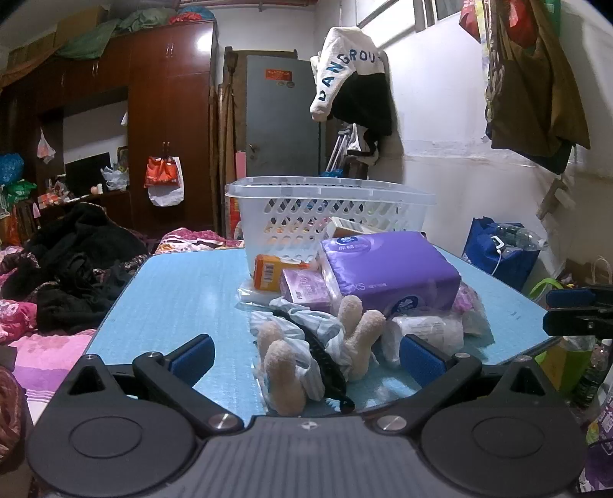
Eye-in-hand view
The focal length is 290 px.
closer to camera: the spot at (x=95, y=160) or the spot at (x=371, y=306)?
spot at (x=371, y=306)
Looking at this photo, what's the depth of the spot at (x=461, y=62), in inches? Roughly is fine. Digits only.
31
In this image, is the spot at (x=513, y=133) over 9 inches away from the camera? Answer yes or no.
yes
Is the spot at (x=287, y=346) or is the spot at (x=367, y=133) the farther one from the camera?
spot at (x=367, y=133)
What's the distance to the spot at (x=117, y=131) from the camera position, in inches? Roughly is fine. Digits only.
88
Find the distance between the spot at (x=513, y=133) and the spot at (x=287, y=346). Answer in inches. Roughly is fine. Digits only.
28
